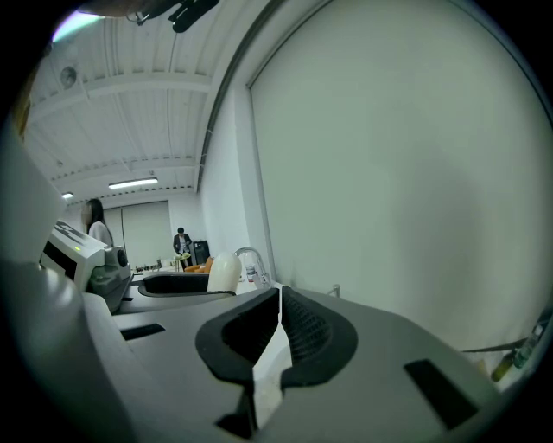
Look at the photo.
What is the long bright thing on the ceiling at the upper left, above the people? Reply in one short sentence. It is a ceiling light.
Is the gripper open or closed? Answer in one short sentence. The gripper looks closed or nearly closed, with its two dark jaws close together.
Let me know the depth of the spot at (257, 183). Around 100.3 cm.
distance camera the spot near (224, 272) Around 13.2 cm.
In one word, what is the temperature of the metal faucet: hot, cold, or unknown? Unknown
